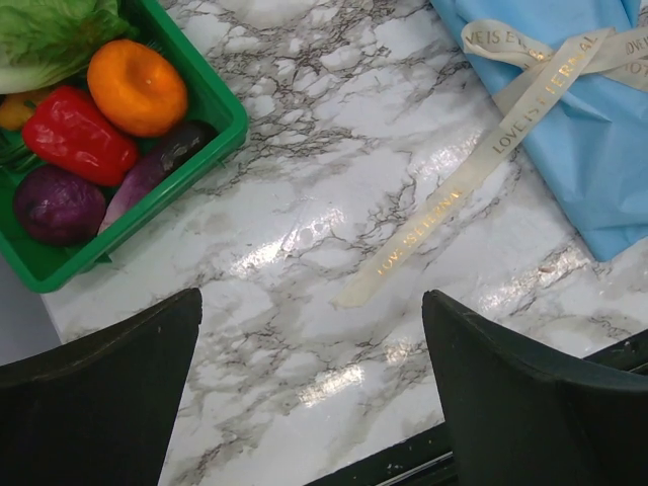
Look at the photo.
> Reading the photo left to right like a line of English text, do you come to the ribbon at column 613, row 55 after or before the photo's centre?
after
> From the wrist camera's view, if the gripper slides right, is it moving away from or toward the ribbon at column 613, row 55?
toward
